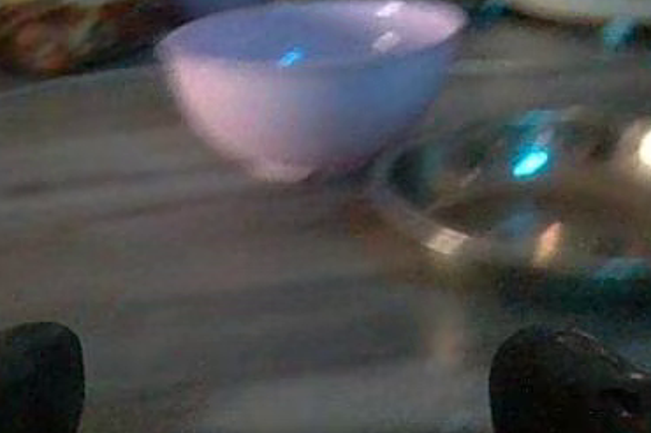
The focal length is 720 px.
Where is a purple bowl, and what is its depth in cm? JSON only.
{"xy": [329, 92], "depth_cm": 30.1}
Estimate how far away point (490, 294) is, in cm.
26.5
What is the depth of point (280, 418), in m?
0.224
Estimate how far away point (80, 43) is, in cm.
58.8
